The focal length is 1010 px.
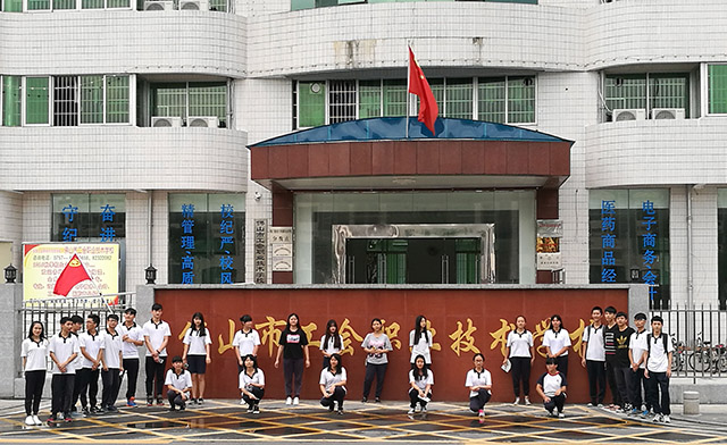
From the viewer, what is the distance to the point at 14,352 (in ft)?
57.0

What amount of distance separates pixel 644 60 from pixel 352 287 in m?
10.4

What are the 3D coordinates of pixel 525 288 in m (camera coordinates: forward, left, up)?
(16.86, -2.71, -1.11)

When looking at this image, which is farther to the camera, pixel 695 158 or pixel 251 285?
pixel 695 158

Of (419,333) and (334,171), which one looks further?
(334,171)

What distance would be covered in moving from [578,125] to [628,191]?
6.50ft

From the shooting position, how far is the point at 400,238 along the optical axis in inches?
950

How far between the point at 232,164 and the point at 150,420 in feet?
35.2

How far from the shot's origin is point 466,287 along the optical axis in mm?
16938

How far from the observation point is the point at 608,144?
23.7 meters

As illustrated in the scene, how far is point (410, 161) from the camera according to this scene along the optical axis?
20.7 meters

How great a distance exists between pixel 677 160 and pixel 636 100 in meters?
2.02

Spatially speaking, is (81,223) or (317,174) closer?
(317,174)

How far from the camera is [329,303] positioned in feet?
56.3

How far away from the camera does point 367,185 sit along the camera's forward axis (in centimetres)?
2347

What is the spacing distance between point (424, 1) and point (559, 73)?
371cm

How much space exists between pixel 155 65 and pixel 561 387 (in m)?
13.9

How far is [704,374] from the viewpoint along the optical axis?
17344 mm

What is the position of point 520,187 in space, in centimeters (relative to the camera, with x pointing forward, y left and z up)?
(2366, -369, 81)

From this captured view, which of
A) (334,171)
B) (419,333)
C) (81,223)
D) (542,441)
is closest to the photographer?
(542,441)

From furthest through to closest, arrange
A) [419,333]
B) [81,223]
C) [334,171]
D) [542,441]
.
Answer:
[81,223] > [334,171] > [419,333] > [542,441]

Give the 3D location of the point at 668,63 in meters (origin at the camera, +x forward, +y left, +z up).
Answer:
(23.50, -7.11, 3.72)

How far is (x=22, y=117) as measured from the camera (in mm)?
24906
